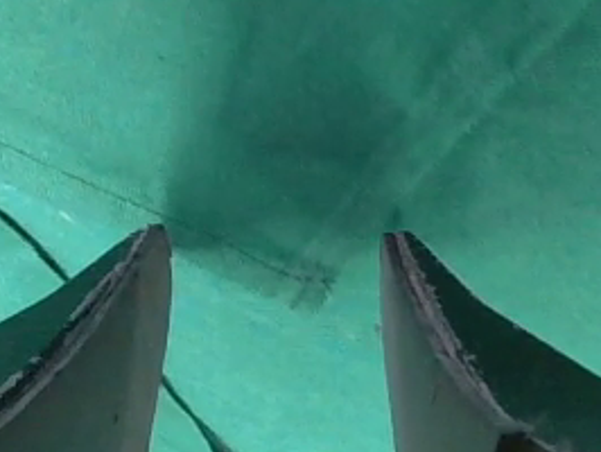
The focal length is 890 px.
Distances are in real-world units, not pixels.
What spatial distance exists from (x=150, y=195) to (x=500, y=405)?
95 mm

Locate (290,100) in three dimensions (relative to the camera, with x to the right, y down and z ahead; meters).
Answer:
(-0.001, -0.019, 0.132)

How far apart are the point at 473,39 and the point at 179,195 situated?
6.4 cm

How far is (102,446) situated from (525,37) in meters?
0.07

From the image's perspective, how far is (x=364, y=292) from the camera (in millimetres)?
169

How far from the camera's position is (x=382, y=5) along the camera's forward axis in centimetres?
11.4

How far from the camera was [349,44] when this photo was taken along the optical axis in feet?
0.40

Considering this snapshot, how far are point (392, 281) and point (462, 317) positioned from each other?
0.03 m

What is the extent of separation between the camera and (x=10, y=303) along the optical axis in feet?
0.69

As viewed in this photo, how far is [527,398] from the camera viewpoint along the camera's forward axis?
80mm

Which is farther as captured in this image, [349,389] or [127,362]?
[349,389]

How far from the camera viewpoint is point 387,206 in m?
0.15

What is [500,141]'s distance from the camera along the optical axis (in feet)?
0.42

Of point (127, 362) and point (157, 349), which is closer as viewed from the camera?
point (127, 362)

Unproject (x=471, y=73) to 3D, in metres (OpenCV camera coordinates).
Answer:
(0.023, -0.021, 0.119)

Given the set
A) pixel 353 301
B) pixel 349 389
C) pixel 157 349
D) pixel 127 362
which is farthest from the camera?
pixel 349 389

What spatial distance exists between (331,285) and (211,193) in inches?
1.21

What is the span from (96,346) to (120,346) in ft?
0.04

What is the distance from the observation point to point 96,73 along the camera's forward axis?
138mm

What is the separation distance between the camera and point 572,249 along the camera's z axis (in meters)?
0.14

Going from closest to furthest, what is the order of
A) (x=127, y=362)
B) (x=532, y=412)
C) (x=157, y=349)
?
(x=532, y=412)
(x=127, y=362)
(x=157, y=349)

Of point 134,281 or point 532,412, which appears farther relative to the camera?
point 134,281

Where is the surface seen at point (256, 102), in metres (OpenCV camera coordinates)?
(-0.007, -0.019, 0.134)
